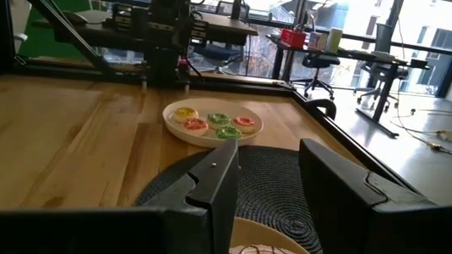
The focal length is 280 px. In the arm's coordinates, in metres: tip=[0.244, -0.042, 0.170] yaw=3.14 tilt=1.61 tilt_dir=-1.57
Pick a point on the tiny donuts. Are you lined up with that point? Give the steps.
Tiny donuts: pixel (212, 121)
Spot straight below the gripper: below the picture
Offset right in the picture ≈ -0.052 m
Offset up in the picture ≈ 0.400 m
Picture right, in the arm's axes = (cos(yaw), sin(yaw)) = (cos(3.14), sin(3.14)) = (-1.000, 0.002)
Picture up, in the arm's axes = (-sin(yaw), cos(yaw)) = (-0.002, -1.000)
Move = offset right × picture right + offset up × picture up = -0.052 × (-1.000, 0.002) + 0.400 × (-0.002, -1.000) = (0.051, -0.400) m
New position = tip + move = (0.244, -0.042) + (0.051, -0.400) = (0.295, -0.442) m
Length of the move = √(0.051² + (-0.400)²) = 0.403 m
Lined up (within 0.02 m)? 0.403 ≥ 0.02, so no
